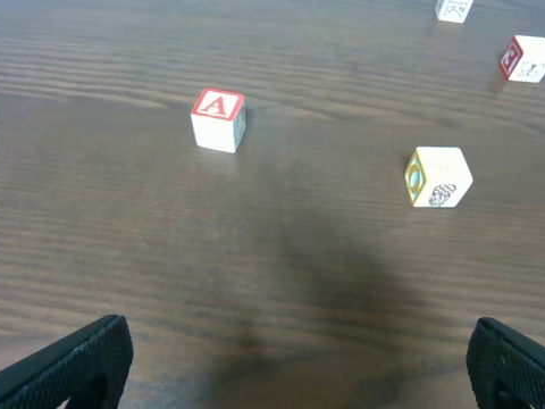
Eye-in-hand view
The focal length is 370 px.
<question>What's the camera's distance to the surface at (x=424, y=107)? Report lengths in millimeters.</question>
<answer>309 mm</answer>
<question>Estimate how far from the lens the surface at (x=189, y=265) is. Report lengths in millimeters.</question>
<answer>221 mm</answer>
<question>How far back from the lens is the surface at (x=98, y=63)? Report lengths in millimeters.</question>
<answer>334 mm</answer>
<question>Find the distance between the surface at (x=463, y=130) and the camera. Report lengths in millimeters.</question>
<answer>293 mm</answer>
<question>Need depth of the surface at (x=22, y=78) from the camera. Report lengths in millimeters.</question>
<answer>318 mm</answer>
<question>How far from the camera would you say the surface at (x=207, y=27) is? Report lengths in millimeters.</question>
<answer>372 mm</answer>
<question>Estimate the true distance between the surface at (x=463, y=130) and the surface at (x=22, y=78). Report lengths in millimeters.</question>
<answer>369 mm</answer>
<question>how far apart the surface at (x=108, y=24) and the surface at (x=189, y=265)
Report lengths in millimeters.</question>
<answer>283 mm</answer>
